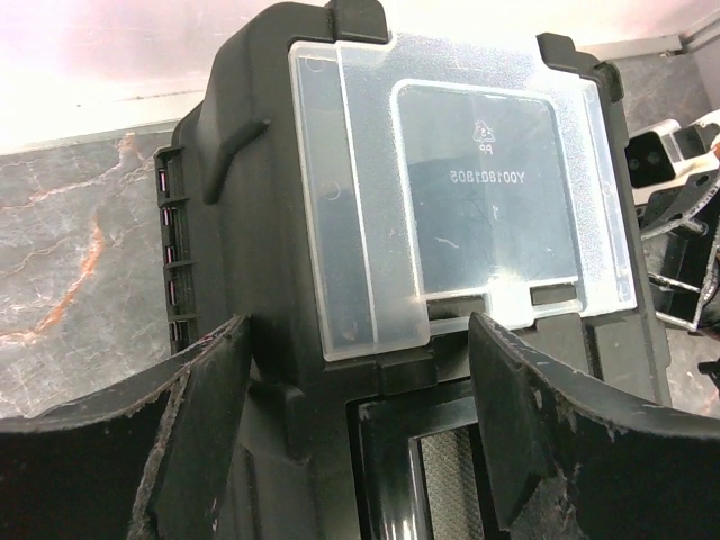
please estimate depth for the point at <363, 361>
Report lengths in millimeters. 127 millimeters
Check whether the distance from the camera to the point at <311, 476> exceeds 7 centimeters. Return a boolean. true
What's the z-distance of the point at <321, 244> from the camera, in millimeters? 126 millimeters
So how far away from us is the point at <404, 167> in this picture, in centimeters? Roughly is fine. 14 centimeters
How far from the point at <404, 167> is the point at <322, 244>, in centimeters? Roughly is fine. 4 centimeters
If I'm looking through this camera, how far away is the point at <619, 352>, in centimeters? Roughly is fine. 17 centimeters
